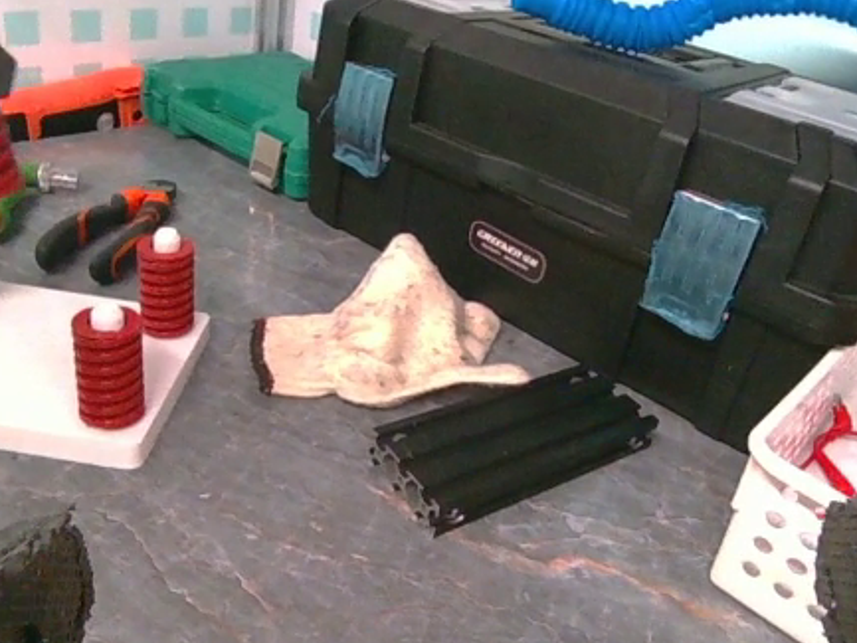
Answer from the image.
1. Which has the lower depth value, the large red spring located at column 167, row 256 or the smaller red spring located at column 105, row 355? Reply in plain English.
The smaller red spring is the nearer one.
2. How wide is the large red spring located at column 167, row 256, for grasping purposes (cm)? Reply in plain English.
Looks like 2.7 cm.
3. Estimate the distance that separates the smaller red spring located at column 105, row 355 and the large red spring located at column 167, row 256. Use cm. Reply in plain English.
Close to 7.9 cm.
